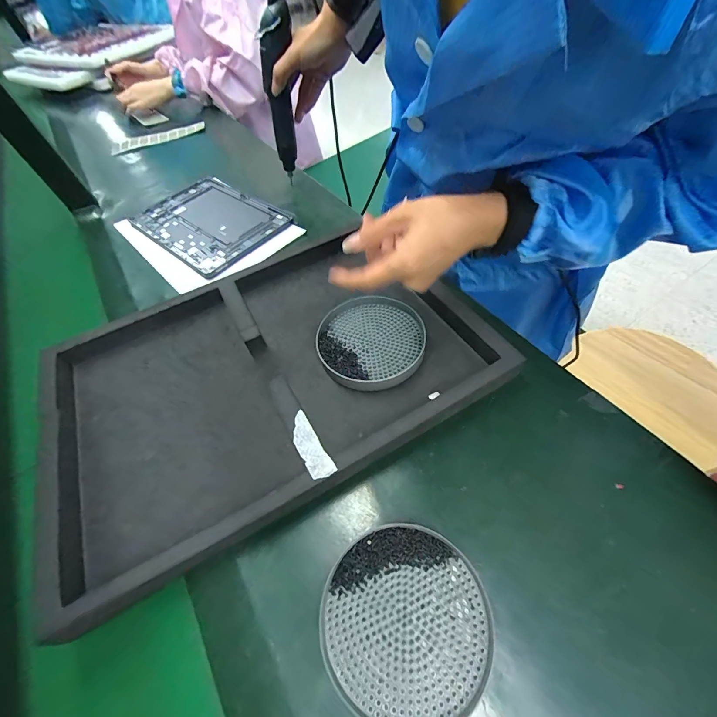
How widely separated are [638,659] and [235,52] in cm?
114.3

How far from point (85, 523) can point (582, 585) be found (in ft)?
1.306

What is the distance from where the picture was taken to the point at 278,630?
0.807ft

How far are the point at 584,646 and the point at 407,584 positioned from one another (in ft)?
0.397

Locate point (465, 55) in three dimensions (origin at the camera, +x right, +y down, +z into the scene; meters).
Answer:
(0.063, -0.179, 0.205)

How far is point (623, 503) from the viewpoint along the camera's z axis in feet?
0.913

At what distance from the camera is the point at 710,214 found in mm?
273

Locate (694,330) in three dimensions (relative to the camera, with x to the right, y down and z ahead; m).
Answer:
(1.220, -0.100, 1.257)

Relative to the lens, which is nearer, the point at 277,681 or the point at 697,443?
the point at 277,681

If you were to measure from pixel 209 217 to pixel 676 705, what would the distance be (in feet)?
2.395

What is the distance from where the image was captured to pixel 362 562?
0.260 m

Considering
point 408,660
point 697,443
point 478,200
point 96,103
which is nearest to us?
point 408,660

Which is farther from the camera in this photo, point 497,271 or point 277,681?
point 497,271

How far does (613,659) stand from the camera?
0.229m

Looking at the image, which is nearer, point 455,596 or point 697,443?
point 455,596

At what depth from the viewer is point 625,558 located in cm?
25.9

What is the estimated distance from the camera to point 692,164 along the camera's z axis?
0.835ft

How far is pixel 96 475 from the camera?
322mm

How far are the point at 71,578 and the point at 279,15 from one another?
628 millimetres

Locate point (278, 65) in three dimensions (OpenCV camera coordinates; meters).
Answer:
(-0.106, -0.390, 0.460)

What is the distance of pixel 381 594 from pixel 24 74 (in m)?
1.588

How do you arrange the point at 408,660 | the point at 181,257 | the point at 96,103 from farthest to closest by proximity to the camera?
the point at 96,103 → the point at 181,257 → the point at 408,660

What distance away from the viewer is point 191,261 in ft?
1.673
